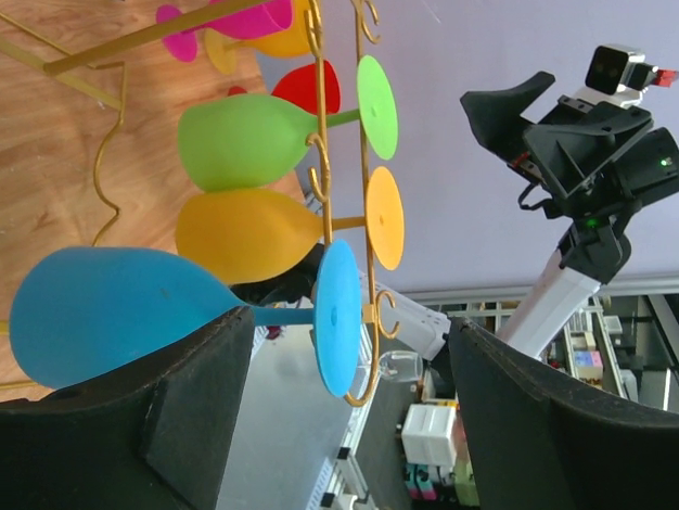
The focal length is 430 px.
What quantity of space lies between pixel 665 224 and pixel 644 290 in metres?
0.14

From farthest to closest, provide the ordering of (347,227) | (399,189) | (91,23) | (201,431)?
(399,189) → (91,23) → (347,227) → (201,431)

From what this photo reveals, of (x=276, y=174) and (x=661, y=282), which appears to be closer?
(x=276, y=174)

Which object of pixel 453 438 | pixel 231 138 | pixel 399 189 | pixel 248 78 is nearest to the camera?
pixel 231 138

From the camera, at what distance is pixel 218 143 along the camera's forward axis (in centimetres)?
33.9

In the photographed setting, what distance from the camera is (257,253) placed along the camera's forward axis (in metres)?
0.32

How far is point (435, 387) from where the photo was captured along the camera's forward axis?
4.73 meters

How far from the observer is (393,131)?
343 mm

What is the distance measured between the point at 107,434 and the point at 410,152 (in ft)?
2.76

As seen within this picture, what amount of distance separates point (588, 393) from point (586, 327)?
5287mm

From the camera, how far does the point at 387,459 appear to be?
3.55 metres

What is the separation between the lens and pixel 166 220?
0.56m

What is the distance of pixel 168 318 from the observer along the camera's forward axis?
211mm

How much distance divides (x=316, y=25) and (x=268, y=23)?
34.8cm

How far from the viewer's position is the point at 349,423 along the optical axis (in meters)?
1.01

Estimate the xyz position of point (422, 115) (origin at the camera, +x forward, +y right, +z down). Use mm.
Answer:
(803, 158, -265)

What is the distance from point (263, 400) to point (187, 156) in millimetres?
483

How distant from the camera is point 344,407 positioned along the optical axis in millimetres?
987

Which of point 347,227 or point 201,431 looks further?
point 347,227

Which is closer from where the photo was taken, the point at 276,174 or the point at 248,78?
the point at 276,174

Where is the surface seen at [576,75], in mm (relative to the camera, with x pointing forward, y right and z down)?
(693, 395, -299)

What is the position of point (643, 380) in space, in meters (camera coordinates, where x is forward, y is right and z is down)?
(3.852, 2.858, 1.177)

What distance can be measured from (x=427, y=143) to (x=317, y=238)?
57.1 centimetres
